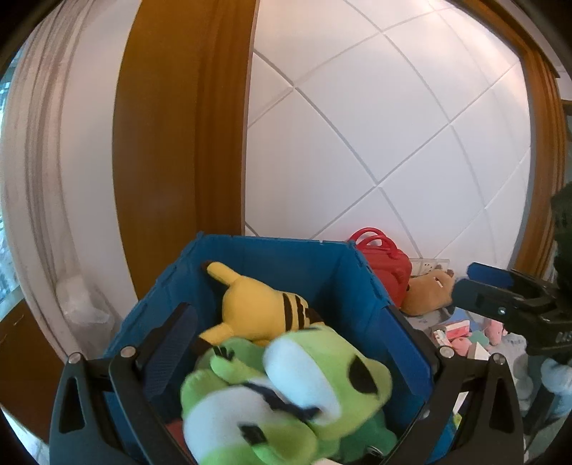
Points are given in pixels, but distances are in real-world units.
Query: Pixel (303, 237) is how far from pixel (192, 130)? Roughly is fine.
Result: Straight line: 483 mm.
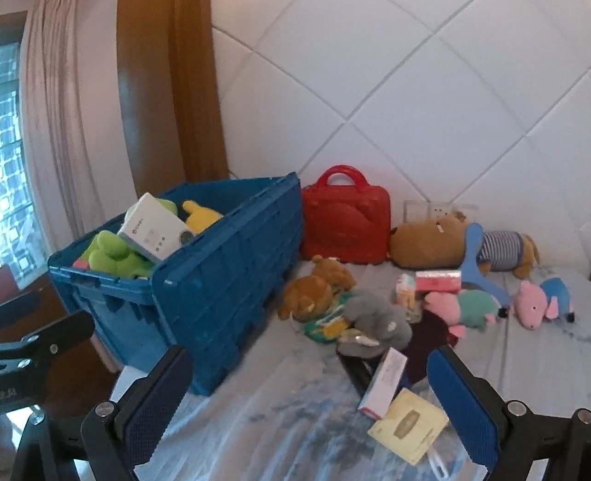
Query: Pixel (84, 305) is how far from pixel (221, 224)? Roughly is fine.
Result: Straight line: 352 mm.
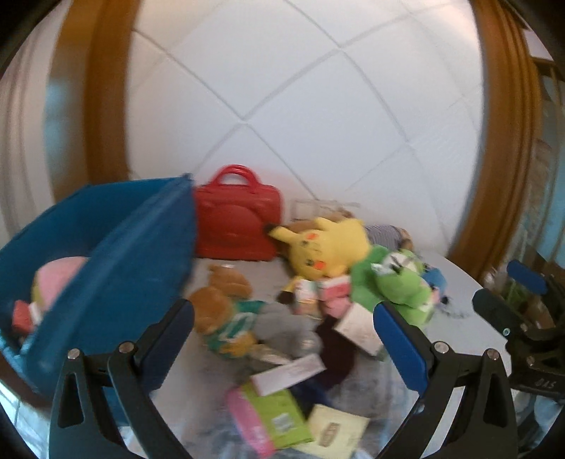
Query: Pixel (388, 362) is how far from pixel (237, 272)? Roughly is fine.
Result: Straight line: 423 mm.
